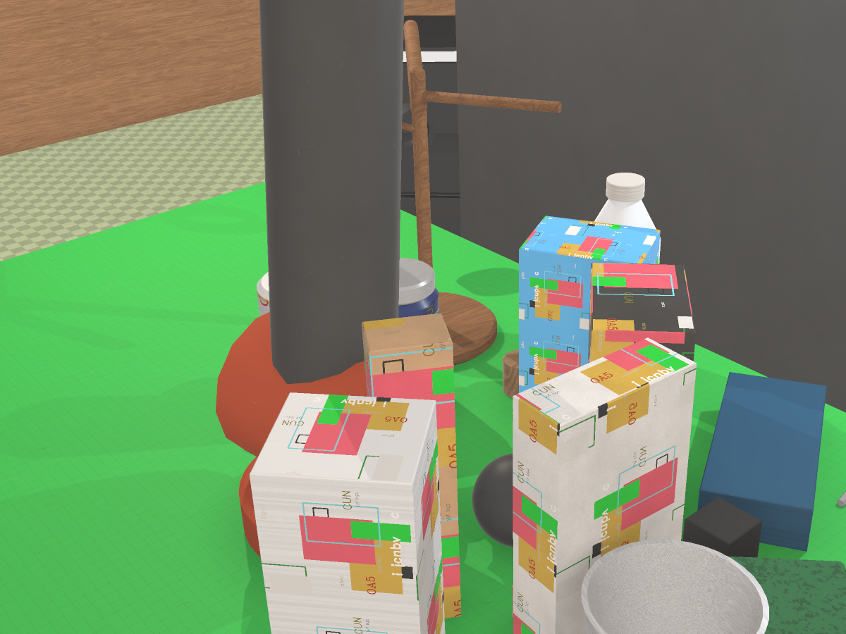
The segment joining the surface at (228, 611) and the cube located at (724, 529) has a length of 12.4 inches.
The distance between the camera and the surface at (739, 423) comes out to 31.7 inches.
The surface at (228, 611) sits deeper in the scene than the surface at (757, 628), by 6.1 inches.
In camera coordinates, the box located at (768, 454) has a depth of 30.3 inches.
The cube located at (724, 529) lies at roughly 27.7 inches from the camera.
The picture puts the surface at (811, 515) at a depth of 28.3 inches.
